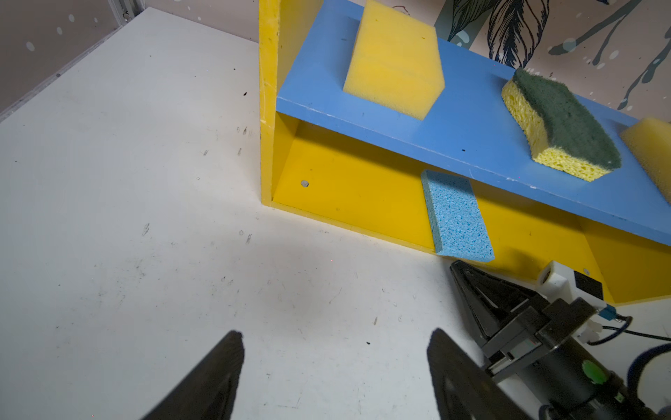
Question: Would the tool's pointing direction hit within 4 centimetres of the yellow sponge at (395, 75)? Format: JSON
Answer: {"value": false}

Question: Which direction and how far sideways to align the fingertips with the blue board at (469, 139)? I need it in cm. Format: JSON Positive means right.
Answer: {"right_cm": 11.5}

Question: What is the vertical displacement of the green-topped sponge at (571, 145) from the gripper axis in the gripper frame? I need it in cm. Format: JSON Positive means up.
Answer: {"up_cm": 4.2}

Question: By how much should the gripper move forward to bring its tips level with the light blue sponge at (455, 217)? I need it in cm. Format: JSON
Answer: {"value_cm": 21.1}

